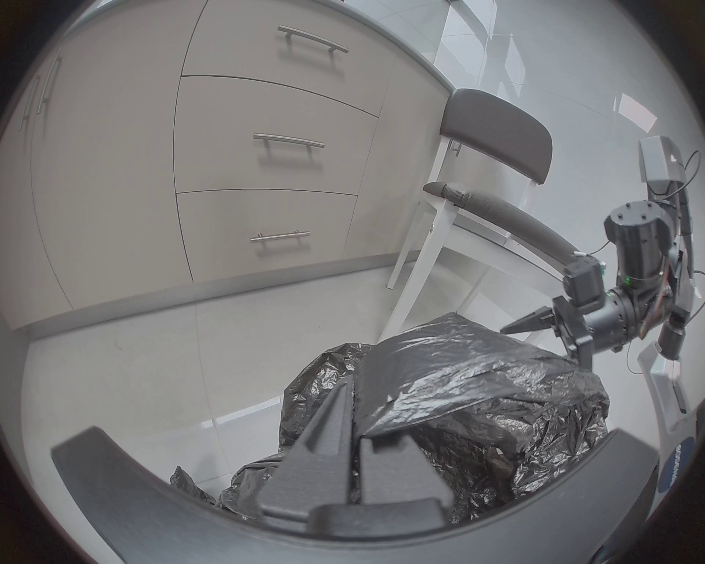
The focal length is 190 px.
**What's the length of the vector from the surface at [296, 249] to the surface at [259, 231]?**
120 mm

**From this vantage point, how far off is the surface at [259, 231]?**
425 mm

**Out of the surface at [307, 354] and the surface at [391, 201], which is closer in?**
the surface at [307, 354]

